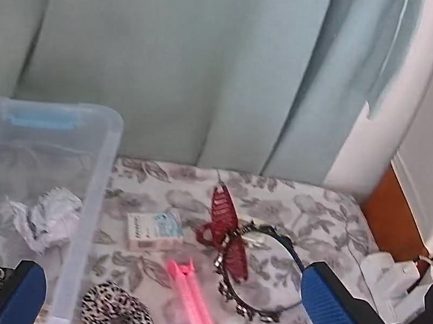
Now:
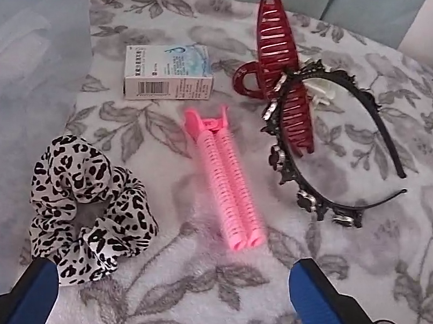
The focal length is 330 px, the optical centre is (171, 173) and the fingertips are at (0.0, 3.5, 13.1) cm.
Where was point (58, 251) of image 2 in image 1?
out of view
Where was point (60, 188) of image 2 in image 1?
[102, 310]
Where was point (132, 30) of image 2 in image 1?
[126, 194]
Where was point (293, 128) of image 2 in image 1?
[234, 267]
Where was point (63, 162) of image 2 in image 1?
[106, 297]
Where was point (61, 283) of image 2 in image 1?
out of view
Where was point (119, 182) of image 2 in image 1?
[134, 306]
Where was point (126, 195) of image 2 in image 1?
[139, 313]
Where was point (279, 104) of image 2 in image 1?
[224, 254]
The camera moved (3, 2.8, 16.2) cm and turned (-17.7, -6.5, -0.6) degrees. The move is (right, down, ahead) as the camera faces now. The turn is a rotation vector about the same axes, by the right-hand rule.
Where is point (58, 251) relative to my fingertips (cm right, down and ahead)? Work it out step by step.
Same point in image 1: out of view, so can't triangulate
Depth: about 18.0 cm
Right of the camera: about -6.6 cm
Down from the camera: about 4.5 cm
From the fingertips = (right, down, depth) - fingertips = (-6.6, 4.5, 18.0) - (0.0, 3.5, 13.1) = (-6.6, 1.0, 4.9) cm
Is that point where the fingertips would close? no
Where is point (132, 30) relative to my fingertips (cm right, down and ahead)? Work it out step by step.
Same point in image 1: (126, 194)
Lens distortion: too large to triangulate
Depth: about 31.8 cm
Right of the camera: about -4.0 cm
Down from the camera: about -14.9 cm
From the fingertips = (right, down, depth) - fingertips = (-4.0, -14.9, 31.8) - (0.0, 3.5, 13.1) = (-4.0, -18.4, 18.7) cm
Is that point where the fingertips would close? no
